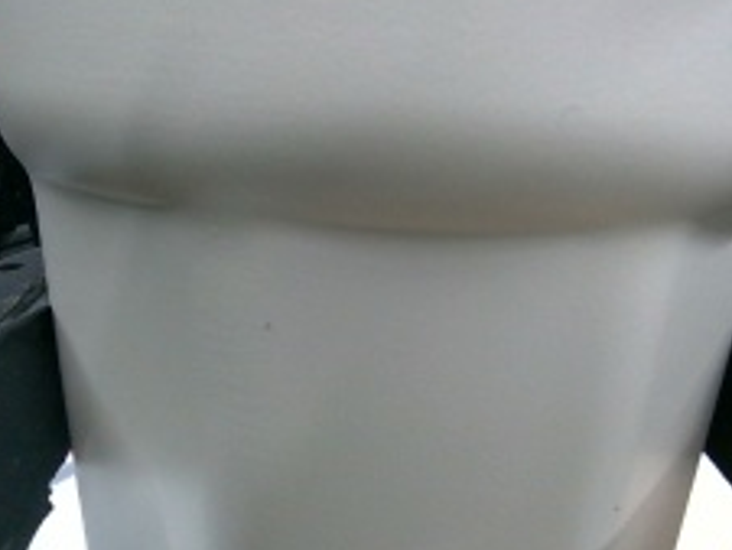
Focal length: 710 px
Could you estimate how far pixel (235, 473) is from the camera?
Roughly 68 millimeters.
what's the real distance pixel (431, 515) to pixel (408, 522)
roughly 2 millimeters
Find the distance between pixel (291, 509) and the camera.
Its depth is about 68 millimeters.
